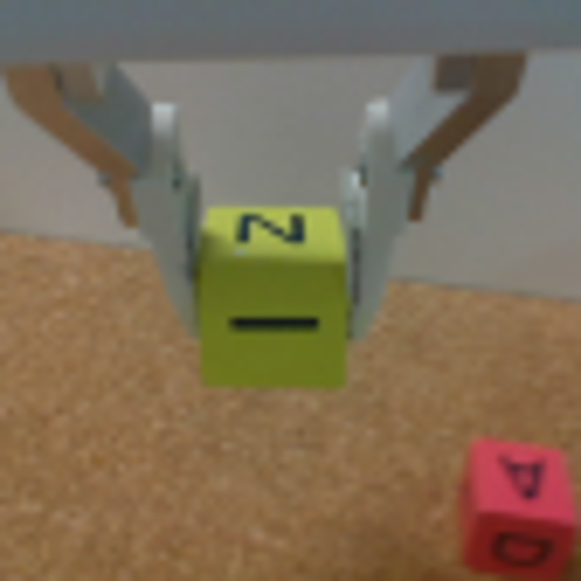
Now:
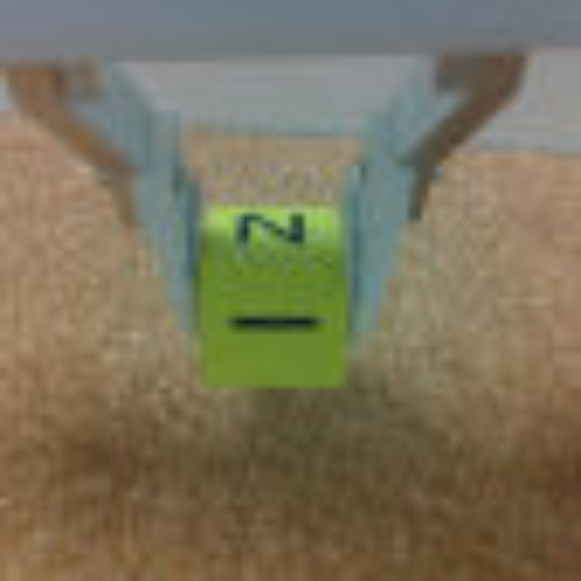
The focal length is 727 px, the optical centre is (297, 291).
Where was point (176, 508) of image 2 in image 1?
[81, 529]
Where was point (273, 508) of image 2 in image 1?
[149, 535]
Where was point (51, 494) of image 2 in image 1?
out of view
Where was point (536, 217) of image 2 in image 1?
[410, 335]
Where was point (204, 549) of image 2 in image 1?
[94, 558]
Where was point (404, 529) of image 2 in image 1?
[239, 556]
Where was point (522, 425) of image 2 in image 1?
[349, 491]
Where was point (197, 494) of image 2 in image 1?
[98, 521]
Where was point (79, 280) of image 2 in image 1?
[49, 364]
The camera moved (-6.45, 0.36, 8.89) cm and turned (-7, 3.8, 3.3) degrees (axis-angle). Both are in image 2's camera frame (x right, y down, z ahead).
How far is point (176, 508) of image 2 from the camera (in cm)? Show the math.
Same point in image 1: (81, 529)
Lens distortion: small
Corrected for the turn = (81, 529) rotated by (7, -3.8, -3.3) degrees = (47, 451)
Disparity in x = 47 - 176 = -129 px
Pixels from centre = 47 - 297 = -250 px
Depth = (focal length * move right - pixels from centre * move ahead) / disparity = (727 * (-6.45) - (-250) * 8.89) / (-129) = (-4689.15 - (-2222.5)) / (-129) = -2466.65 / (-129) = 19.1 cm
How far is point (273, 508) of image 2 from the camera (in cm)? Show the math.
Same point in image 1: (149, 535)
Lens distortion: small
Corrected for the turn = (149, 535) rotated by (7, -3.8, -3.3) degrees = (115, 452)
Disparity in x = 115 - 273 = -158 px
Pixels from centre = 115 - 297 = -182 px
Depth = (focal length * move right - pixels from centre * move ahead) / disparity = (727 * (-6.45) - (-182) * 8.89) / (-158) = (-4689.15 - (-1617.98)) / (-158) = -3071.17 / (-158) = 19.4 cm
